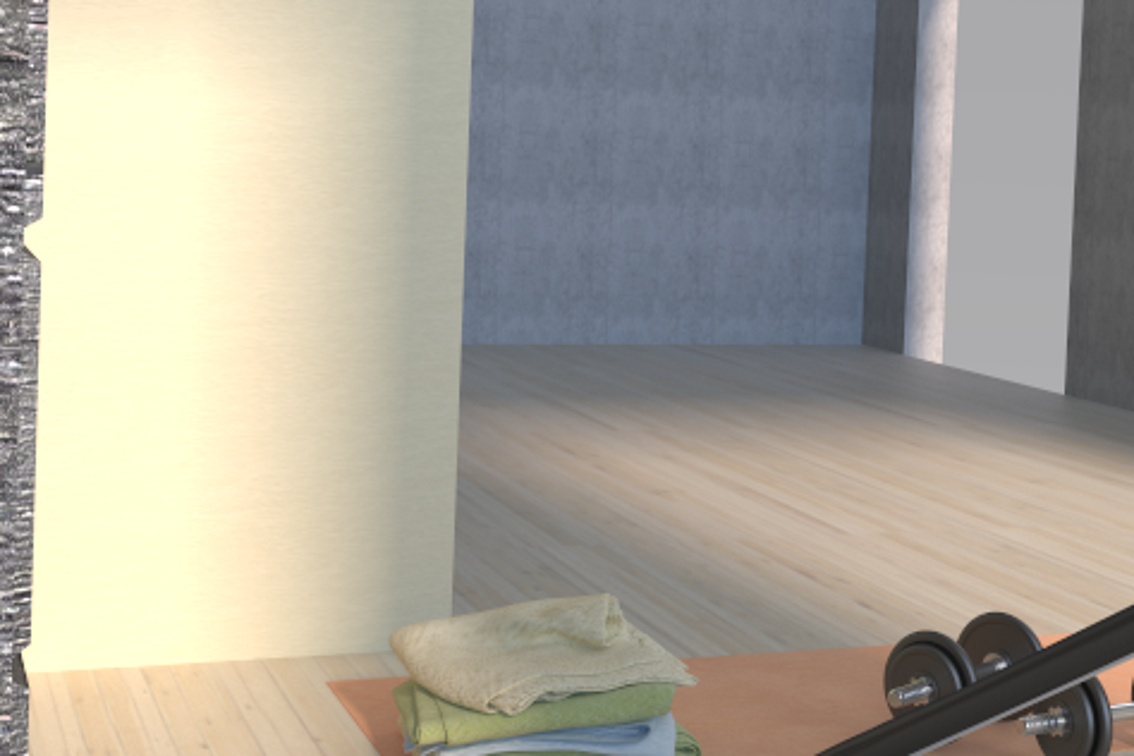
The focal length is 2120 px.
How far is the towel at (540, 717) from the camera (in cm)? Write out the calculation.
Opposite edges: (395, 704), (669, 710)
True size ≈ 40.1 cm
Size in pixels = √((669 - 395)² + (710 - 704)²) = 274 px
Distance = focal length · true size / size in pixels = 2120 · 40.1 / 274 = 310.3 cm
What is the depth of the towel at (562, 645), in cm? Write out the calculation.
Opposite edges: (390, 638), (695, 680)
True size ≈ 45.3 cm
Size in pixels = √((695 - 390)² + (680 - 638)²) = 308 px
Distance = focal length · true size / size in pixels = 2120 · 45.3 / 308 = 311.8 cm
